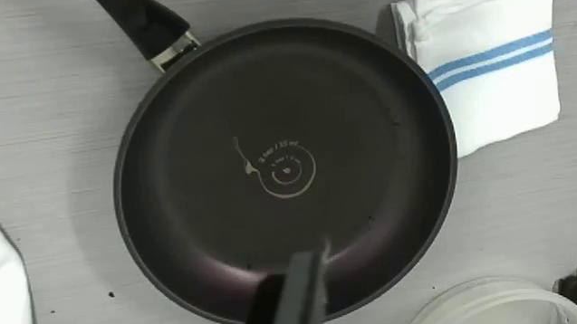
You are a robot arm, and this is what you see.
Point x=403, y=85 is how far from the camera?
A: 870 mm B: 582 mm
B
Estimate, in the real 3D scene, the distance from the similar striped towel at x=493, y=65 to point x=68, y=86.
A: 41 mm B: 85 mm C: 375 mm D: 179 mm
C
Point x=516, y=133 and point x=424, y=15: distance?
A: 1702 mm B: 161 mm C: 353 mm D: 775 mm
B
